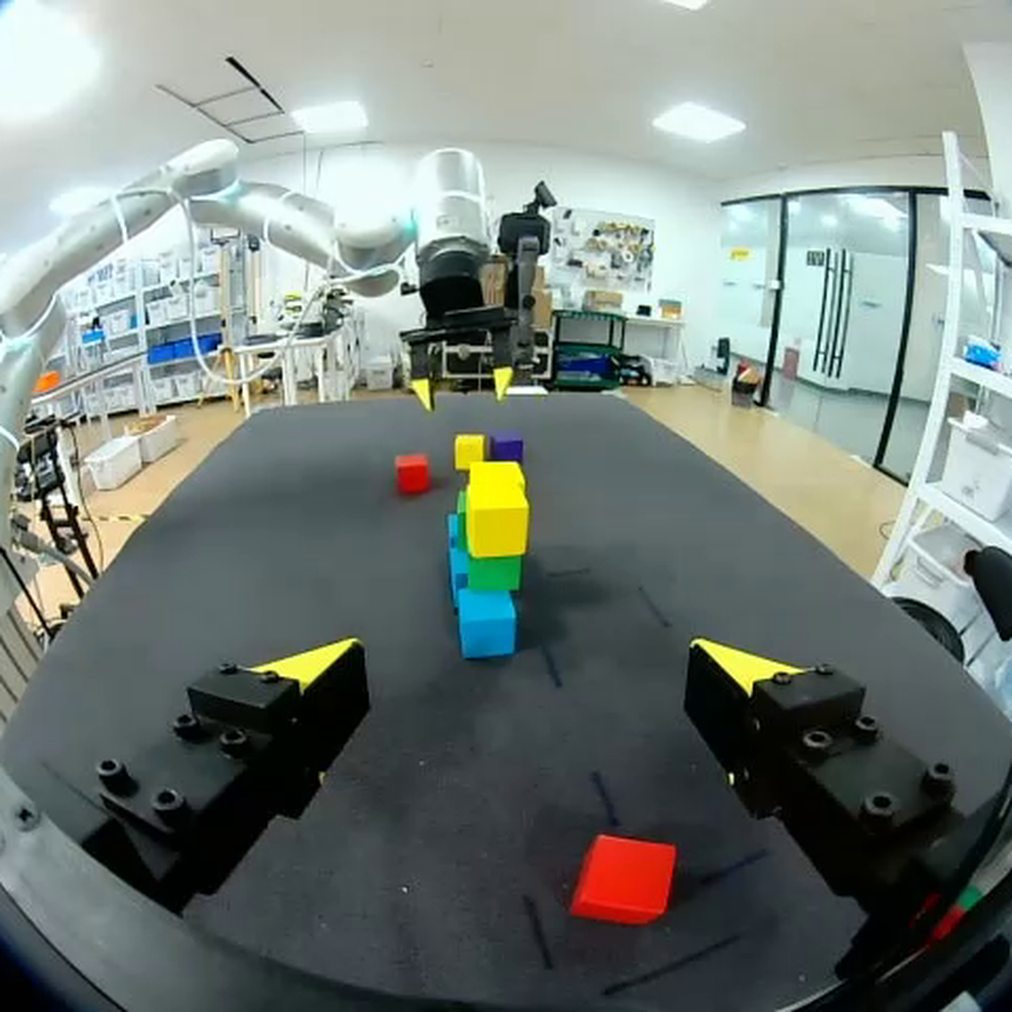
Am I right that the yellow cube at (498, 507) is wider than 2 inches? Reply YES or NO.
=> NO
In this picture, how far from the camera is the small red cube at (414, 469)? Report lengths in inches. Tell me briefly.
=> 16.6 inches from the camera.
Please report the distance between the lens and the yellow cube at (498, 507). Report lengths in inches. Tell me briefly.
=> About 8.9 inches.
